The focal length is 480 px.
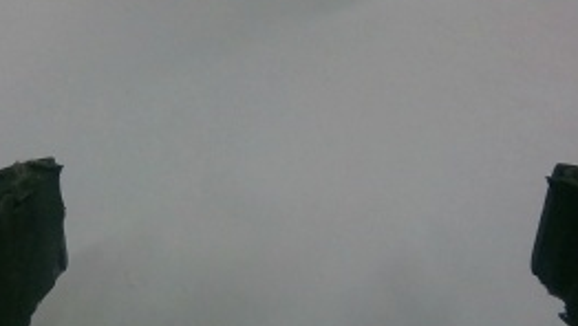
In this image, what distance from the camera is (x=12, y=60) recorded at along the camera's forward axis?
8.08 inches

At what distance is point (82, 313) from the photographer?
13.3cm

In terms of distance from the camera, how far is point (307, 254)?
0.526 feet

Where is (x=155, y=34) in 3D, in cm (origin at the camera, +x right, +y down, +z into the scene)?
(-6.7, -6.5, 23.6)

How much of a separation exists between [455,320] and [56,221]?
0.12m

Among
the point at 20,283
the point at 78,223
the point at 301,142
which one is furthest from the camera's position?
the point at 301,142

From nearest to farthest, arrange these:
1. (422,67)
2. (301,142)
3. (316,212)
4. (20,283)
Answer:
(20,283) < (316,212) < (301,142) < (422,67)

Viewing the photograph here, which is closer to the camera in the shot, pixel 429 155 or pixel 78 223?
pixel 78 223

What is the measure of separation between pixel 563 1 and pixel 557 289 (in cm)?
31.4

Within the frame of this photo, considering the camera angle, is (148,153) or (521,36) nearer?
(148,153)

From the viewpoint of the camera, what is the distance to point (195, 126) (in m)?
0.19

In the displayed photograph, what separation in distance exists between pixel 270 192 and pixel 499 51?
17.3 cm

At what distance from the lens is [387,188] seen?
18.7cm

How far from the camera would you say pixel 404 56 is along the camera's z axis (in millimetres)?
256

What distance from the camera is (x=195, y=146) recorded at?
186mm

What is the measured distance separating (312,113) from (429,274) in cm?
8.5

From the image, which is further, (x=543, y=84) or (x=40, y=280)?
(x=543, y=84)

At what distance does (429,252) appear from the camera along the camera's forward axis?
169 millimetres

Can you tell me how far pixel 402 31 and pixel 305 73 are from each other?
0.251ft

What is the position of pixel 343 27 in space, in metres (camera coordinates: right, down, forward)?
(0.029, -0.075, 0.268)

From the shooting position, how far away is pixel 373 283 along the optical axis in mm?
157

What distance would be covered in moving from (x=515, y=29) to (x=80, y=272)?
0.905ft

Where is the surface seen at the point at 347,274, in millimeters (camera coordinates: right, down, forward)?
(19, 36, 157)
